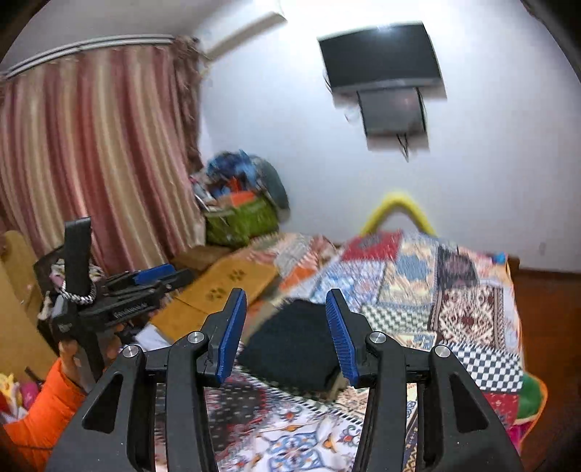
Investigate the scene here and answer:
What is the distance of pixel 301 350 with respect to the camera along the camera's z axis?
1.399 ft

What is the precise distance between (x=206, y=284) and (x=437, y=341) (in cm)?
90.9

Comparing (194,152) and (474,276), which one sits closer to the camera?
(474,276)

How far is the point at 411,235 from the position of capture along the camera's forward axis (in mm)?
813

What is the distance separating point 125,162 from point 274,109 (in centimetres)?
122.5

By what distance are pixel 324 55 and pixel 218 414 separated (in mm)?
1808

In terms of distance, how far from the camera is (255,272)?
987mm

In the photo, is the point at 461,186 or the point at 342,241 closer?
the point at 461,186

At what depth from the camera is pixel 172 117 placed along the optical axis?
63.81 inches

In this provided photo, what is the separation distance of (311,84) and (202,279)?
146.2 cm

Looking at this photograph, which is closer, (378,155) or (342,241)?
(378,155)

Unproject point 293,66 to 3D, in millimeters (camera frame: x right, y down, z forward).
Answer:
(71, -1298, 1306)

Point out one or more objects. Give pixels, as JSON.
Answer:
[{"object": "orange sleeve", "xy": [47, 409]}]

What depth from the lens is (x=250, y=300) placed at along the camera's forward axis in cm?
81.8

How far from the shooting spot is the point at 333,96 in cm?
128.6

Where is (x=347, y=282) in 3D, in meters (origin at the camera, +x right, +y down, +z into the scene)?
(0.211, 0.137, 0.719)

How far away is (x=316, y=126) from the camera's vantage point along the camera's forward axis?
1460mm

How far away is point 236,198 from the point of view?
65.19 inches
